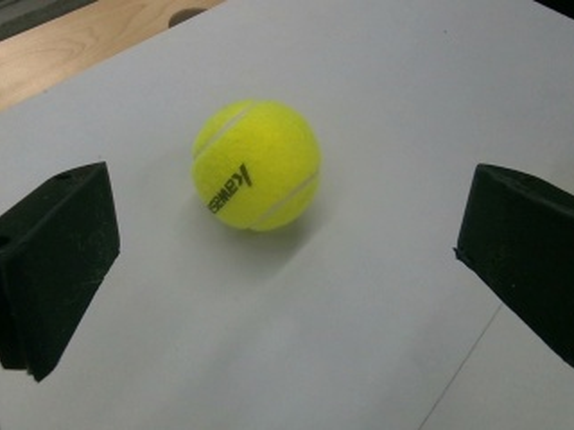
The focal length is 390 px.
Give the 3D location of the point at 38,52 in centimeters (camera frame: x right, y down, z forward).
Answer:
(-20.4, -13.3, 30.5)

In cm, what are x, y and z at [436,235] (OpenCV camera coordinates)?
(8.7, 1.2, 23.4)

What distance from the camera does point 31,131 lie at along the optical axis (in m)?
0.238

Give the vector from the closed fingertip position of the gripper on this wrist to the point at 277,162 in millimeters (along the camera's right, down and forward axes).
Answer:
(-3, -19, 66)

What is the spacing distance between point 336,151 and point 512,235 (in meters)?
0.183

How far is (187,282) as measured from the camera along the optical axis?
0.200 metres

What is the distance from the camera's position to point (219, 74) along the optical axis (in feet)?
0.933

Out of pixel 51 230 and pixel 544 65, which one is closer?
pixel 51 230

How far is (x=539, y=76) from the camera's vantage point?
0.324m

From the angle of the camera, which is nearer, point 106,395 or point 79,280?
point 79,280

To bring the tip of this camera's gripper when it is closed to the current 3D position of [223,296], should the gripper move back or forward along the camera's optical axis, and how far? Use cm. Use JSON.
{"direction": "forward", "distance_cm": 9.1}

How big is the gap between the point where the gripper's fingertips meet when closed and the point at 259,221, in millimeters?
81

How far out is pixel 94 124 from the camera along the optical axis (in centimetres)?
24.7

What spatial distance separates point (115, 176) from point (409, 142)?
0.193 metres

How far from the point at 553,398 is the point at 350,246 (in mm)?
120

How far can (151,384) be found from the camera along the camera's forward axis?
173 mm

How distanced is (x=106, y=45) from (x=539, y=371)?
1.226 feet

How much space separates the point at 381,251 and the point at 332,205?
39 millimetres

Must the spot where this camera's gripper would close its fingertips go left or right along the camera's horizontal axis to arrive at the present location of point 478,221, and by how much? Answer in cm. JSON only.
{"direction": "right", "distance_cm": 4.5}

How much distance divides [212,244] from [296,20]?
22.0 centimetres

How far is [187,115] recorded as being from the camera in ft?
0.854

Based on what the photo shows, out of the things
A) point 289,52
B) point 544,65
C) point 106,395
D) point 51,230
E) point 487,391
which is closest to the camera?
point 51,230

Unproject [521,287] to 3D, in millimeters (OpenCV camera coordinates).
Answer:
(47, 15, 80)

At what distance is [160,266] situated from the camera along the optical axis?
7.99 inches

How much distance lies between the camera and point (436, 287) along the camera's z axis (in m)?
0.217

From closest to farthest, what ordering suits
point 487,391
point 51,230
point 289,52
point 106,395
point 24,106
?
point 51,230 < point 106,395 < point 487,391 < point 24,106 < point 289,52
